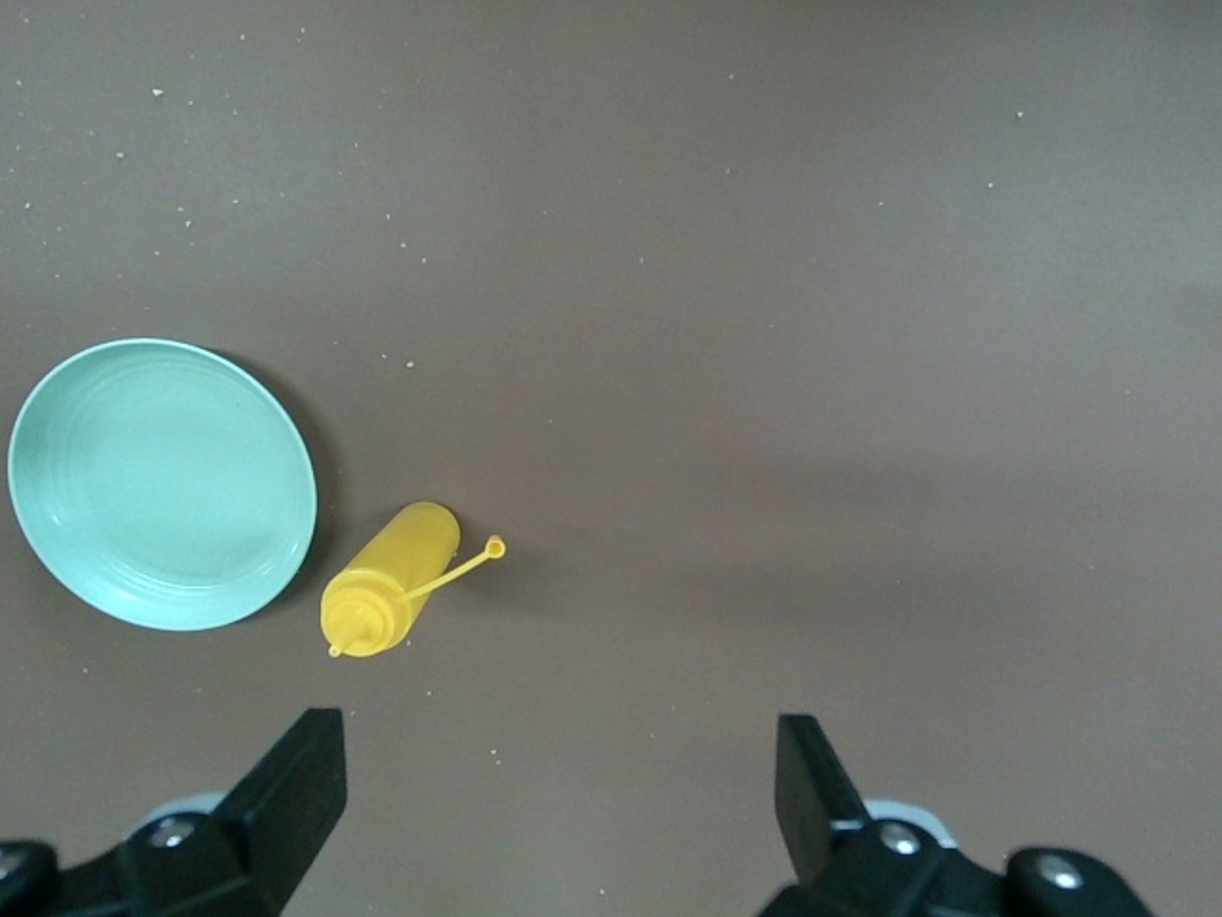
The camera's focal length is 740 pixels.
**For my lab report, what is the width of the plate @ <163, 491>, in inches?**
About 7.8 in across.

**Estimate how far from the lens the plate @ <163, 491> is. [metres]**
Depth: 0.503 m.

